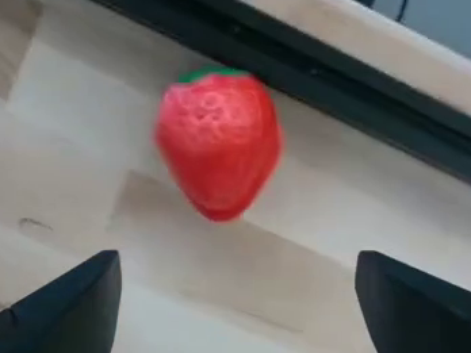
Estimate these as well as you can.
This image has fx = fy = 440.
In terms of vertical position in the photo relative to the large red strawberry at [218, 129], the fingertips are further down.
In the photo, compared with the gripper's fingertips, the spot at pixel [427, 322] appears lower.
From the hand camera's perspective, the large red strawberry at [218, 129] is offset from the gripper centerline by 3 centimeters up.
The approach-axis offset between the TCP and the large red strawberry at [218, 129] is 4 centimeters.
